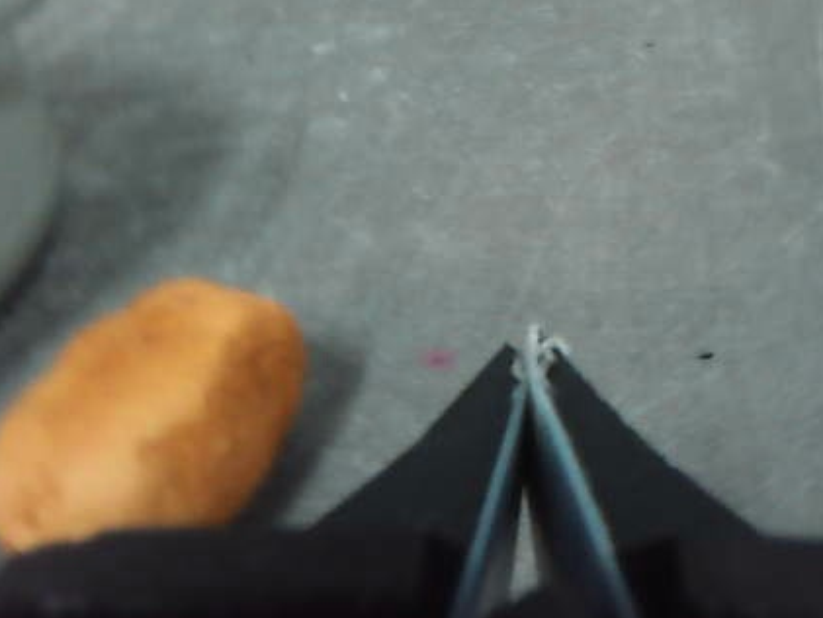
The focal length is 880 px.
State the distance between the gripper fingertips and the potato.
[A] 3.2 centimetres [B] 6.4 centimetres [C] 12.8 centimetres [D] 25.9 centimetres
C
